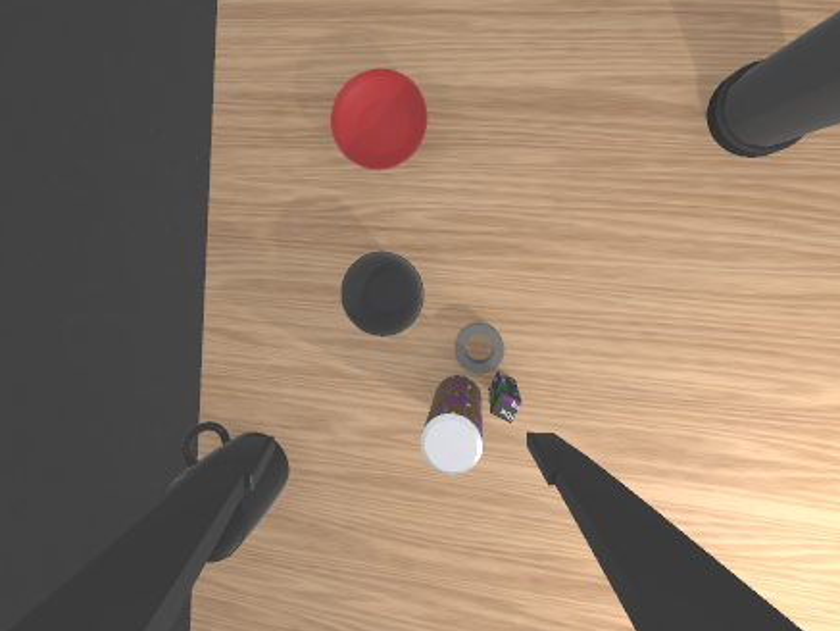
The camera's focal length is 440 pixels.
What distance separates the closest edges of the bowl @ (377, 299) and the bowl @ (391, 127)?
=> 4 inches
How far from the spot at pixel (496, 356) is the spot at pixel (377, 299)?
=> 6 inches
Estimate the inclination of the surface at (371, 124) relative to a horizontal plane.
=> 0 degrees
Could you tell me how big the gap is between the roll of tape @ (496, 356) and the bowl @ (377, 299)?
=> 2 inches
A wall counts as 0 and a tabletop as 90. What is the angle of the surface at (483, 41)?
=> 90 degrees
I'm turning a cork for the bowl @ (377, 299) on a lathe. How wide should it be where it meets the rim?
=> 3 inches
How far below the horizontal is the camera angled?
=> 79 degrees
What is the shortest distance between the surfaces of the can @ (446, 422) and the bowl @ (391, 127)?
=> 10 inches
